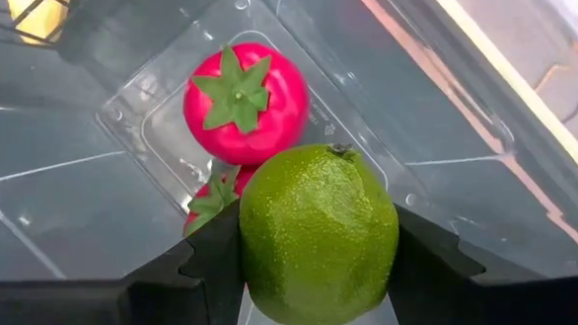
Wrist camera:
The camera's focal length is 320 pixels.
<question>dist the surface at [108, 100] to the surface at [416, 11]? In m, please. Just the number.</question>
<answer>0.220</answer>
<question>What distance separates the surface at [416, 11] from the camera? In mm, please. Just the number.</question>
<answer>217</answer>
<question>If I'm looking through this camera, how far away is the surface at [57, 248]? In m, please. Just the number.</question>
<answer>0.225</answer>
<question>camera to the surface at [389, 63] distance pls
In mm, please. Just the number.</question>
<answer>224</answer>
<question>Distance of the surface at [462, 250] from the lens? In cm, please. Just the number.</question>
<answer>6.9</answer>
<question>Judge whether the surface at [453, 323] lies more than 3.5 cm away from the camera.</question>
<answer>yes</answer>
